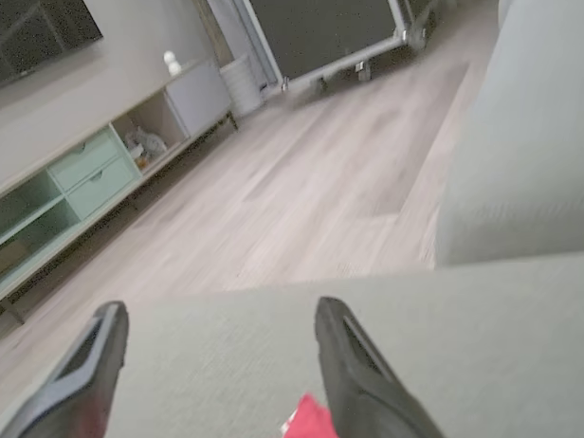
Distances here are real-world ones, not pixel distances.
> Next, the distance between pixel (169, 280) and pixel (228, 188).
0.7 m
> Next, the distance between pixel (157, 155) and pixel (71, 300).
1.2 m
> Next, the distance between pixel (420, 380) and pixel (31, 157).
2.5 m
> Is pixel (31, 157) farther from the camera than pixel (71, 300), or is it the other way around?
pixel (31, 157)
